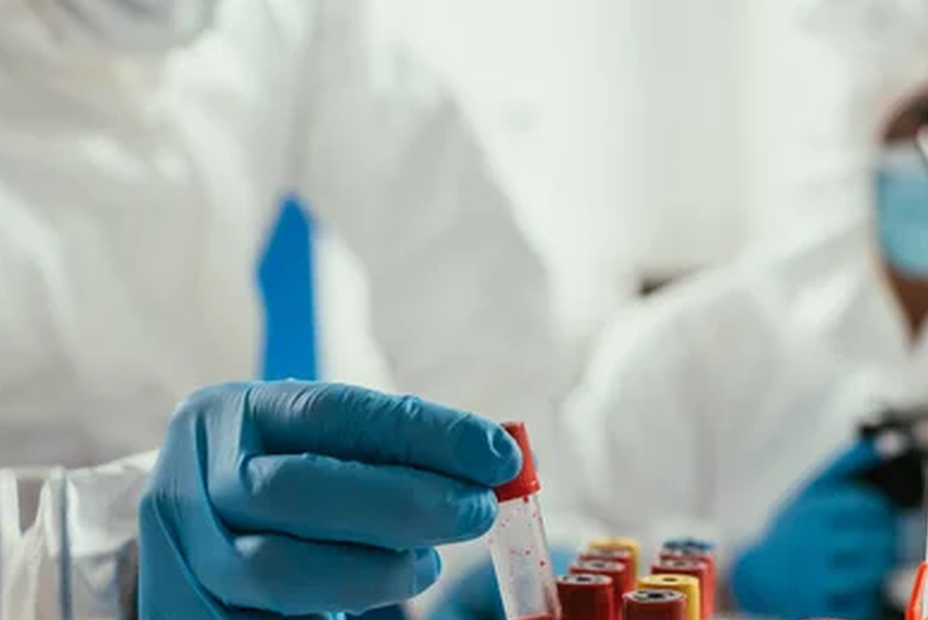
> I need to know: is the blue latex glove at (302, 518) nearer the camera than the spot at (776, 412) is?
yes
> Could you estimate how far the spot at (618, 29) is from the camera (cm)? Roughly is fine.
136 centimetres
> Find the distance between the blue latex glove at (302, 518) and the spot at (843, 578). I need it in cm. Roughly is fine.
48 centimetres
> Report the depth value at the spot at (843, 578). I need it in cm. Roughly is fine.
104 centimetres
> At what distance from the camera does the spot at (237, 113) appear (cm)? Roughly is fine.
96 centimetres
